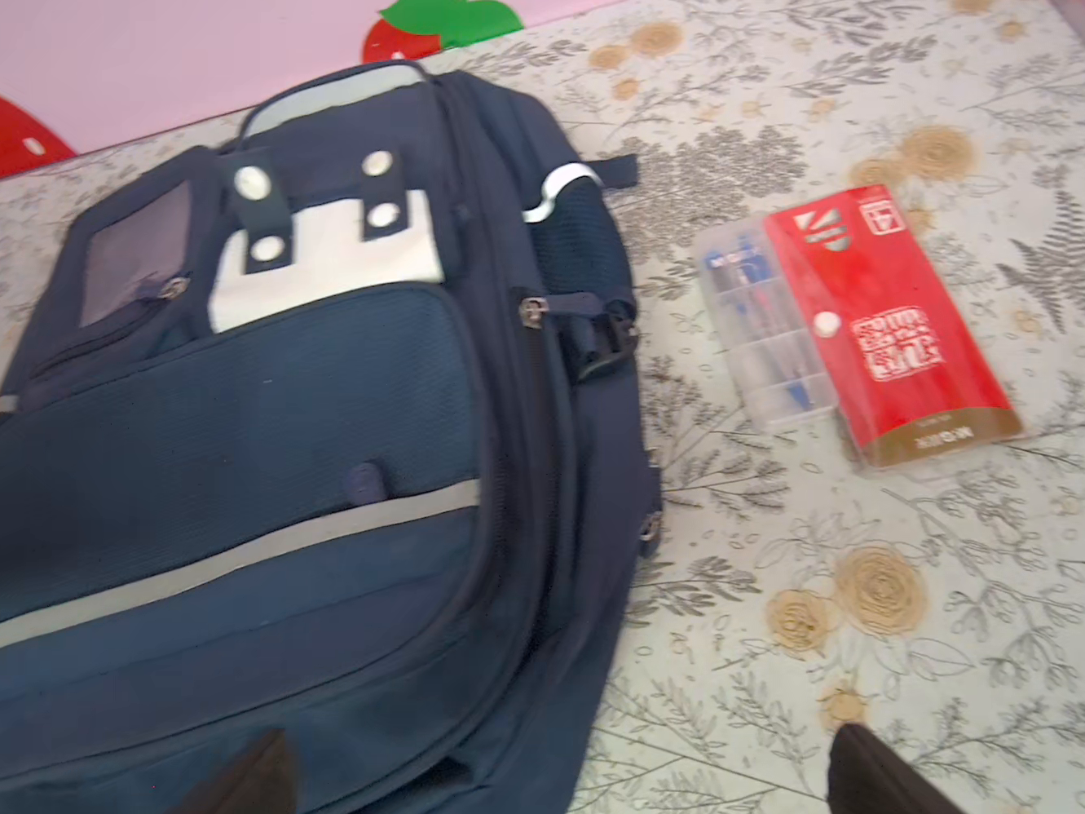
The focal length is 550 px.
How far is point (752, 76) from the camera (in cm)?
39.7
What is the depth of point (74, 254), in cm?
34.6
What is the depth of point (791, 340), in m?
0.29
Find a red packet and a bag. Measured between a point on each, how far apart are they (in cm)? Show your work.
Red packet: pixel (924, 404), depth ≈ 28.0 cm
Bag: pixel (304, 512), depth ≈ 20.8 cm
Difference across the image ≈ 28.6 cm
Depth difference = 28.0 - 20.8 = 7.2 cm
Straight-line distance = sqrt(difference across the image^2 + depth difference^2) = sqrt(28.6^2 + 7.2^2) = 29.5 cm
